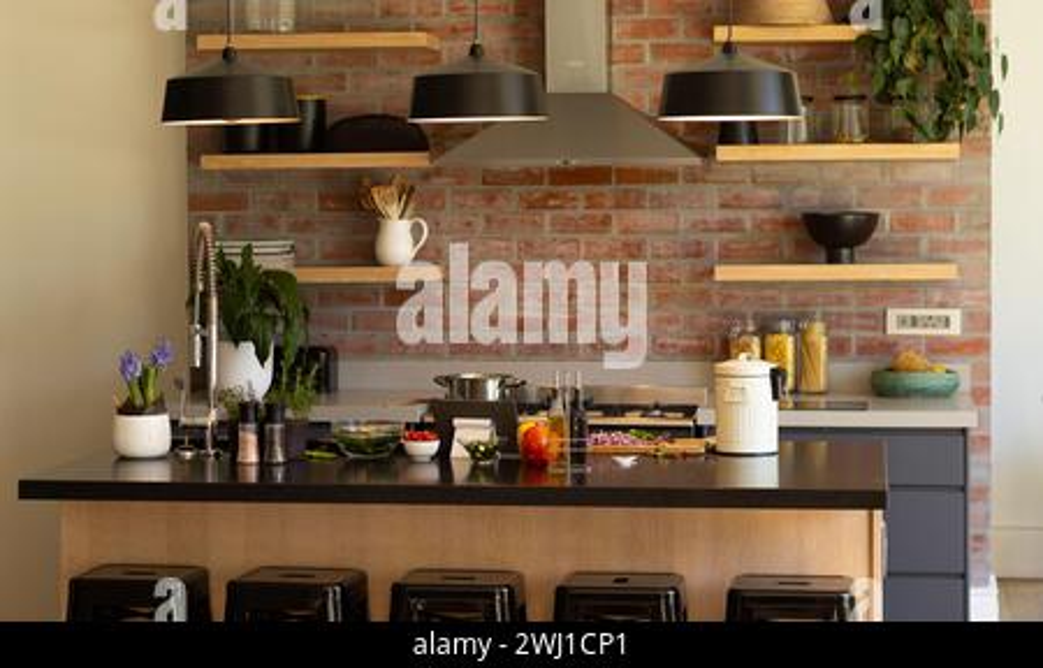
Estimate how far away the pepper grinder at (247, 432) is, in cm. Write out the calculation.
Endpoints: (247, 400), (247, 465)
Real size ≈ 17.0 cm
Size in pixels = 465 − 400 = 65 px
Focal length ≈ 1970 px
Distance from the camera = focal length × real size ÷ size in pixels = 1970 × 17.0 ÷ 65 = 515.2 cm
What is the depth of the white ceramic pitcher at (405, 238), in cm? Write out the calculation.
Endpoints: (375, 240), (426, 240)
Real size ≈ 19.2 cm
Size in pixels = 426 − 375 = 51 px
Distance from the camera = focal length × real size ÷ size in pixels = 1970 × 19.2 ÷ 51 = 741.6 cm
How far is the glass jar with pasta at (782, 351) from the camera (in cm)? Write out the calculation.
Endpoints: (779, 318), (781, 393)
Real size ≈ 27.6 cm
Size in pixels = √((781 − 779)² + (393 − 318)²) = 75 px
Distance from the camera = focal length × real size ÷ size in pixels = 1970 × 27.6 ÷ 75 = 725.0 cm
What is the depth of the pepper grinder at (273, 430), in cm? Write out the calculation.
Endpoints: (274, 403), (274, 465)
Real size ≈ 16.2 cm
Size in pixels = 465 − 403 = 62 px
Distance from the camera = focal length × real size ÷ size in pixels = 1970 × 16.2 ÷ 62 = 514.7 cm
